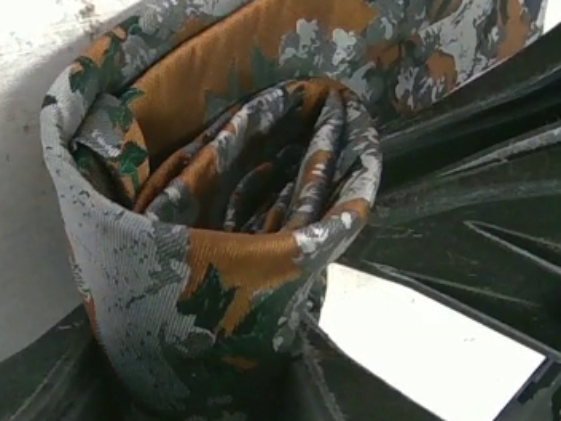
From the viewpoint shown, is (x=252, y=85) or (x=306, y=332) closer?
(x=306, y=332)

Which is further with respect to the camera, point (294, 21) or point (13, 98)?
point (294, 21)

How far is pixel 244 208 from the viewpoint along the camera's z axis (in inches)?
5.33

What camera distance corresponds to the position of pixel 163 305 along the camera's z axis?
9.7cm

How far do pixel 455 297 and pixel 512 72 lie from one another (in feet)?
0.196

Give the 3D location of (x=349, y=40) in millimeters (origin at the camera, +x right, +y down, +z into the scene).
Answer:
(17, -43, 181)

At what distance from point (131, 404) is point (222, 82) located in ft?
0.228

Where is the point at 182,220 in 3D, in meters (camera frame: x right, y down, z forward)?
(-0.018, 0.002, 0.122)

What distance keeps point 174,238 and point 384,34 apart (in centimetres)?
12.2

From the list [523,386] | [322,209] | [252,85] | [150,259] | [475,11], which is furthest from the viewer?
[523,386]

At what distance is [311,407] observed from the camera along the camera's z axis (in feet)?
0.287

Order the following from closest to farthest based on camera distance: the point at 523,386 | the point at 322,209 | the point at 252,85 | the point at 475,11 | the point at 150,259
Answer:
the point at 150,259, the point at 322,209, the point at 252,85, the point at 475,11, the point at 523,386

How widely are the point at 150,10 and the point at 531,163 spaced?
0.092 m

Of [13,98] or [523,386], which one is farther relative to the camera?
[523,386]

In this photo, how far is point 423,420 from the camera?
8.3 centimetres

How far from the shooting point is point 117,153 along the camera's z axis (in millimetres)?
117

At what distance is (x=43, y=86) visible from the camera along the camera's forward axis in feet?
0.423

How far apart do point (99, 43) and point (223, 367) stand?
0.210ft

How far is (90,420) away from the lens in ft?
0.335

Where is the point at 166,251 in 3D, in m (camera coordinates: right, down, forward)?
(-0.015, 0.005, 0.091)

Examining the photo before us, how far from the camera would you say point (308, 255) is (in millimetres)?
97

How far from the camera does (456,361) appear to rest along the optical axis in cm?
33.4

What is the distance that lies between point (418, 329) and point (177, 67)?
191 mm
